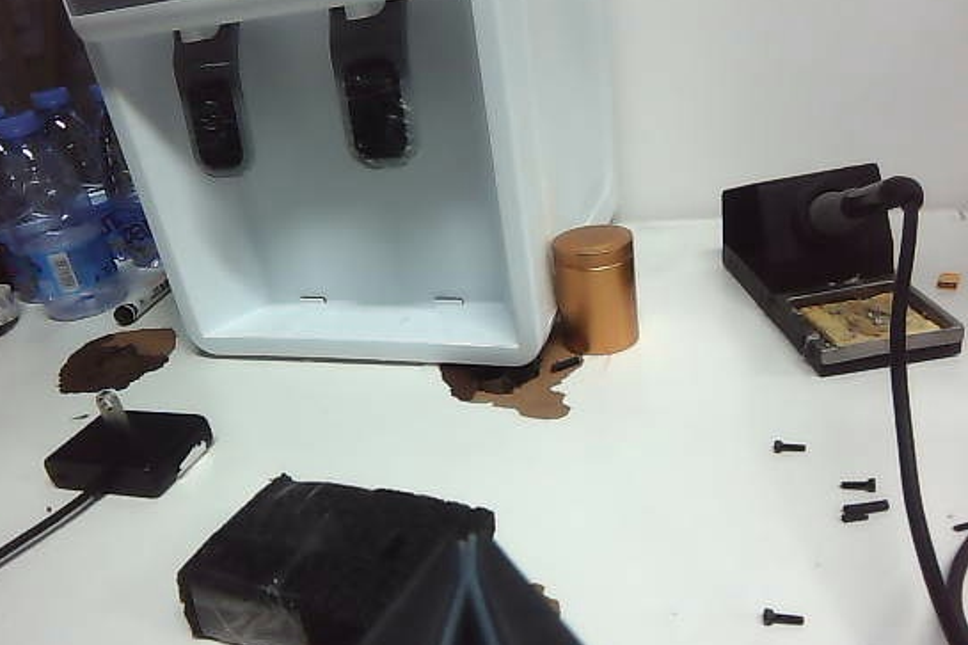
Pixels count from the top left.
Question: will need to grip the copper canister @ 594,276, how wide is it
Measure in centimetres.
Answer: 4.3 cm

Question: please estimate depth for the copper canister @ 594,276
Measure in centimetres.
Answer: 44.9 cm

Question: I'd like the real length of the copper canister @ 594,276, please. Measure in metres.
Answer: 0.073 m

